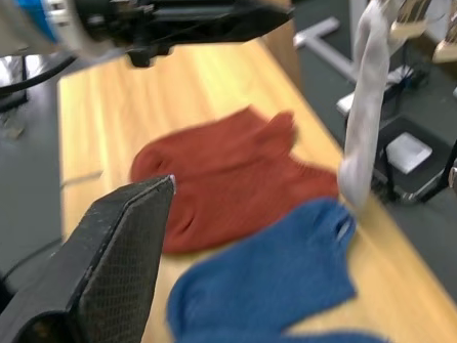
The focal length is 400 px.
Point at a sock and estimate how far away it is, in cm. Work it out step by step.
Location: (284, 274)
Opposite edges: (171, 329), (348, 240)
Size in pixels = √((348 - 171)² + (329 - 240)²) = 198 px
Physical size ≈ 15.6 cm
Distance = focal length × physical size / size in pixels = 400 × 15.6 / 198 = 31.5 cm
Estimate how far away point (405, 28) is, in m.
0.253
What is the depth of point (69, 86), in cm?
59.0
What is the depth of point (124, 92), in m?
0.559
